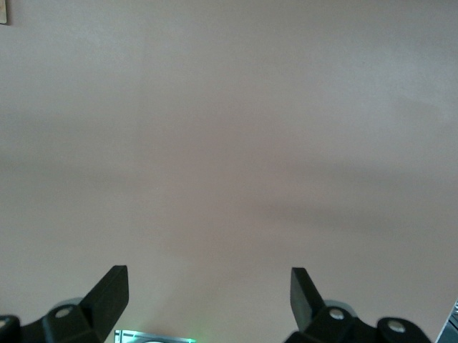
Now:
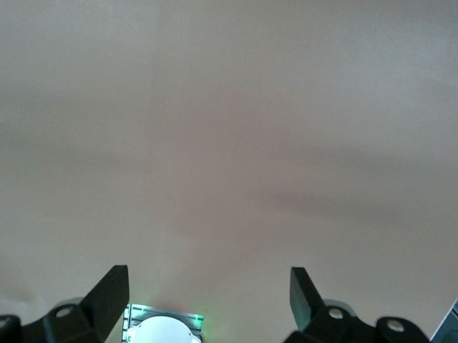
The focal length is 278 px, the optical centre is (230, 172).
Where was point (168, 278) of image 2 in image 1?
[159, 301]
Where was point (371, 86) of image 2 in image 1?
[348, 106]
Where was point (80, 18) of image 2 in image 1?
[69, 51]
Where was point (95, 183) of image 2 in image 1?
[84, 207]
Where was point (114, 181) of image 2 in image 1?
[103, 205]
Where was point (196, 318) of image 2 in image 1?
[189, 342]
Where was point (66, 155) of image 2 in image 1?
[55, 180]
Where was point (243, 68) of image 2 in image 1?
[226, 92]
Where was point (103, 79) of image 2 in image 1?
[91, 106]
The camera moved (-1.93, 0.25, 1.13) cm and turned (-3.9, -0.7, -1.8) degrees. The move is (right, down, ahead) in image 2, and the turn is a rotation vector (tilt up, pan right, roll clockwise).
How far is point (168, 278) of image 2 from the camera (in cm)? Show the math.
Match in image 1: (159, 301)
Lens distortion: small
Corrected for the turn = (159, 301) rotated by (3.9, 0.7, 1.8) degrees = (161, 276)
Parallax in x = 161 - 168 = -7 px, too small to triangulate
Estimated depth ≈ 64.3 cm
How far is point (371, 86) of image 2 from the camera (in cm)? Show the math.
Match in image 1: (348, 106)
Lens distortion: small
Corrected for the turn = (348, 106) rotated by (3.9, 0.7, 1.8) degrees = (357, 89)
Parallax in x = 357 - 371 = -14 px
Pixels from centre = 357 - 230 = 127 px
Depth = (focal length × move right - pixels from centre × move ahead) / parallax = (278 × (-1.93) - 127 × 1.13) / (-14) = (-536.54 - 143.51) / (-14) = -680.05 / (-14) = 48.6 cm
